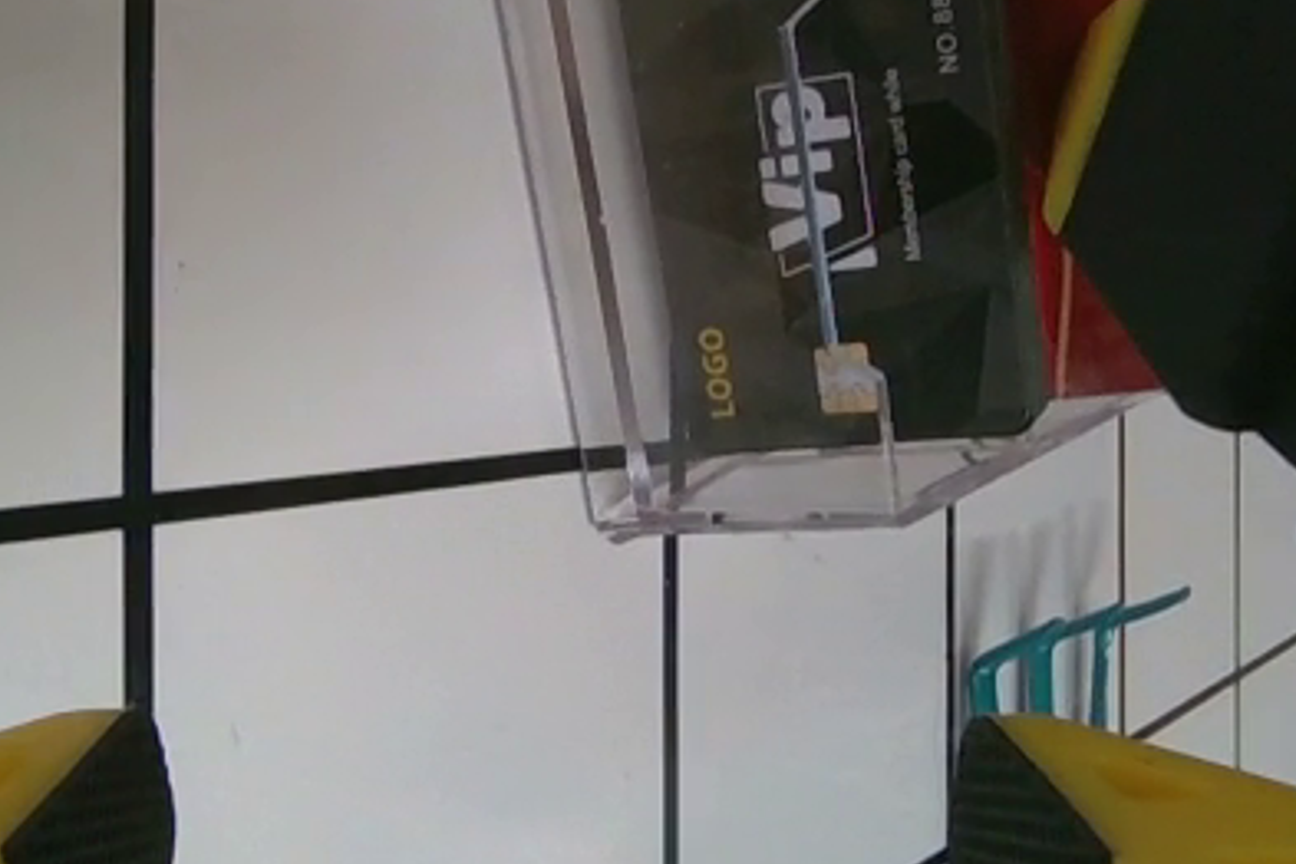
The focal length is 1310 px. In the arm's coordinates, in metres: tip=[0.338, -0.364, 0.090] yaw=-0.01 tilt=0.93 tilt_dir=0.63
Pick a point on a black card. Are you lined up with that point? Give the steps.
Black card: at (829, 130)
Going straight down, the gripper lands at: (48, 618)
Offset right in the image ~ 0.095 m
Offset up in the image ~ 0.062 m
Image right, in the arm's axes = (cos(yaw), sin(yaw)) = (cos(-0.01), sin(-0.01)) = (1.000, -0.010)
Image up, in the arm's axes = (-sin(yaw), cos(yaw)) = (0.010, 1.000)
Move = offset right * image right + offset up * image up = 0.095 * (1.000, -0.010) + 0.062 * (0.010, 1.000) = (0.096, 0.061) m
Target = tip + move = (0.338, -0.364) + (0.096, 0.061) = (0.434, -0.303) m
Distance to move = sqrt(0.096**2 + 0.061**2) = 0.114 m
Lined up (within 0.02 m)? 0.114 >= 0.02, so no
